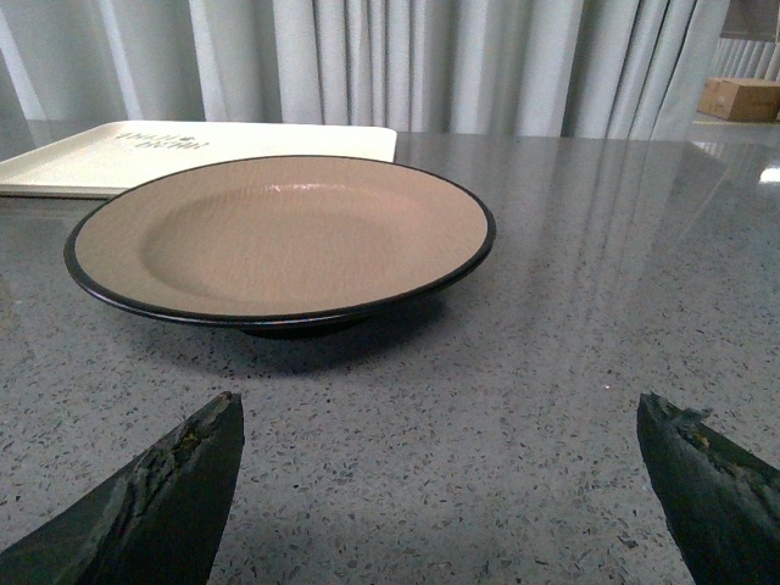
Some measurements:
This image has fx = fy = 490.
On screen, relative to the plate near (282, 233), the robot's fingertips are lower.
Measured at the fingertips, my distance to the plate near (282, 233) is 23.5 cm.
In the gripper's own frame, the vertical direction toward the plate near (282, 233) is down.
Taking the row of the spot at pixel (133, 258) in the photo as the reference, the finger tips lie below it.
